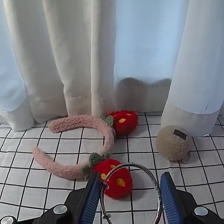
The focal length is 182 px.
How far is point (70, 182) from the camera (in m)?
0.29
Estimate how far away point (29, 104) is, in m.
0.36
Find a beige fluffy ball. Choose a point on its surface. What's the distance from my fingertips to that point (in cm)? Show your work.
Where the fingertips would meet: at (130, 177), depth: about 13.1 cm
Beige fluffy ball: at (174, 142), depth: about 31.5 cm
Ahead = object depth - fingertip depth = 31.5 - 13.1 = 18.4 cm
Right of the fingertips: about 7.8 cm
Down from the fingertips: about -1.2 cm
Total distance = sqrt(ahead^2 + right^2 + down^2) = sqrt(18.4^2 + 7.8^2 + (-1.2)^2) = 20.0 cm
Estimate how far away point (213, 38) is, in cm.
23.3
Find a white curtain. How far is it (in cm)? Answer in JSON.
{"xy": [101, 21], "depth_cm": 24.0}
